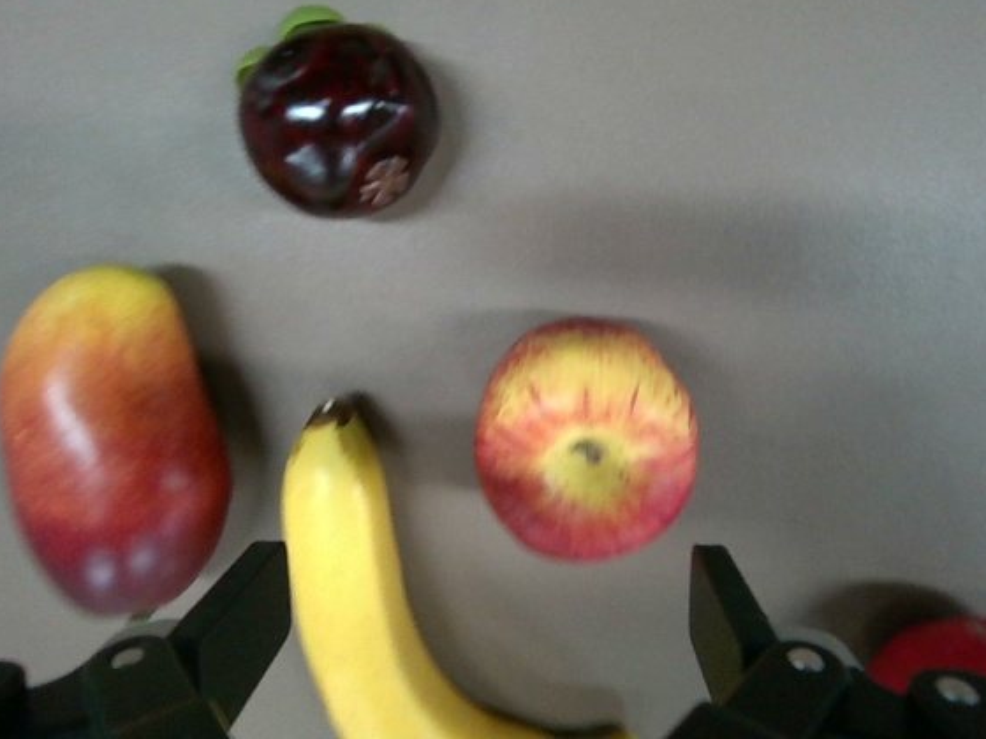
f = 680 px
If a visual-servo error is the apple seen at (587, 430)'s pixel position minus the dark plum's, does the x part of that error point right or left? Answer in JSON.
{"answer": "right"}
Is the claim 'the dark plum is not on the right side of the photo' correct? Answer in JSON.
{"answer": "yes"}
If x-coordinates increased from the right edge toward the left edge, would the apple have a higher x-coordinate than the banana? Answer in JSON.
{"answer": "no"}
